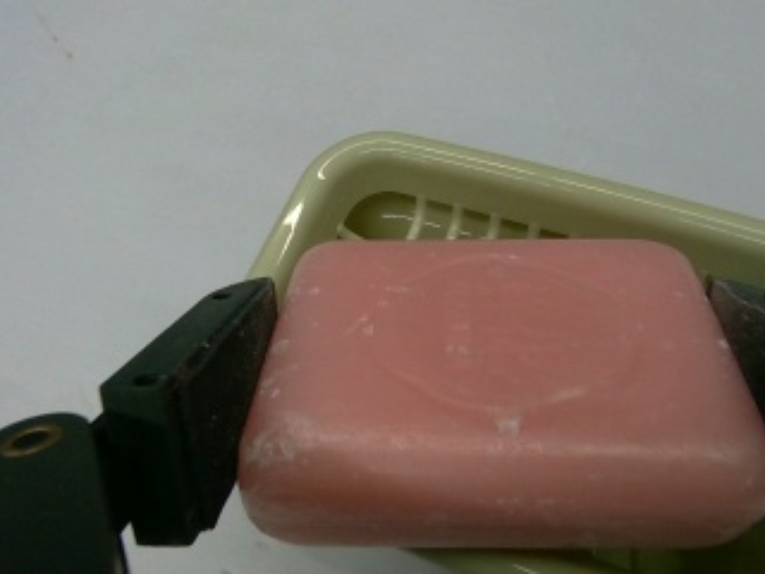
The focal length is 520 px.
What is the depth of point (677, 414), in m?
0.070
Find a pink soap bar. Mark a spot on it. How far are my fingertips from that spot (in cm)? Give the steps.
Where the fingertips would meet: at (484, 317), depth ≈ 11.2 cm
Pink soap bar: at (503, 405), depth ≈ 7.0 cm
Ahead = object depth − fingertip depth = 7.0 − 11.2 = -4.2 cm
Right of the fingertips ≈ -0.1 cm
Down from the fingertips ≈ 1.0 cm
Straight-line distance = √(ahead² + right² + down²) = √((-4.2)² + (-0.1)² + 1.0²) = 4.3 cm
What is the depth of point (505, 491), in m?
0.066
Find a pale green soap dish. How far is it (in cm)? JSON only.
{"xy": [398, 185], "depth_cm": 13.3}
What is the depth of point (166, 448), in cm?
6.3
